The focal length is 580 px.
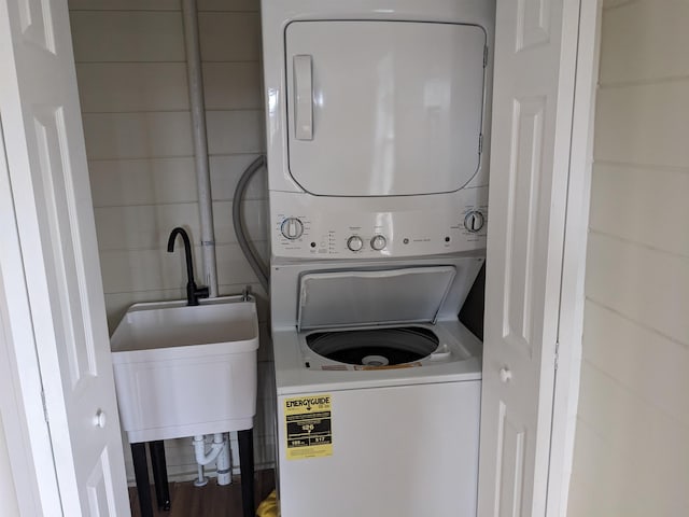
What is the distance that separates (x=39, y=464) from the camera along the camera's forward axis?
3.33ft

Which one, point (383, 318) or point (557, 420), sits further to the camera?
point (383, 318)

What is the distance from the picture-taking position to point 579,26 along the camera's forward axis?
3.61ft

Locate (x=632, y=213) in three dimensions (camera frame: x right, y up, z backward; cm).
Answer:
(55, 9, -111)

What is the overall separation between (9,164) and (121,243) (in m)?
1.40

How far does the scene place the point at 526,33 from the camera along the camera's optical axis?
1284 millimetres

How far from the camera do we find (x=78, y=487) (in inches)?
42.0

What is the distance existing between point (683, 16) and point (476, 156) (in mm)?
795

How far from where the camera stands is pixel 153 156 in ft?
7.28

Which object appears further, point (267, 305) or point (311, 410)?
point (267, 305)

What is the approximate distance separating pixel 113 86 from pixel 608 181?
1.75 m

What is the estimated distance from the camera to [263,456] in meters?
2.57

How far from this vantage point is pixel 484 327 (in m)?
1.62

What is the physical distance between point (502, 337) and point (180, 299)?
137 cm

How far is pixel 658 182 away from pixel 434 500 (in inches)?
47.0

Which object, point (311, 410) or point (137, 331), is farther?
point (137, 331)

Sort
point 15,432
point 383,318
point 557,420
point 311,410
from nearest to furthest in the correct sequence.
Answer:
point 15,432 < point 557,420 < point 311,410 < point 383,318

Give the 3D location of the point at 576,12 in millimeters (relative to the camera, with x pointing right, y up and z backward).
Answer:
(438, 465, -1095)

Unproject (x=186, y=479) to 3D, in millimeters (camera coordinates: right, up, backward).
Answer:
(-692, -971, -2543)

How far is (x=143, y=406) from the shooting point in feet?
6.21

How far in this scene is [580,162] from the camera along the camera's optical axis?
3.83 feet

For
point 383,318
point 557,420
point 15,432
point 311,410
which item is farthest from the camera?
point 383,318

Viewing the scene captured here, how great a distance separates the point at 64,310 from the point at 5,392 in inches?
6.7
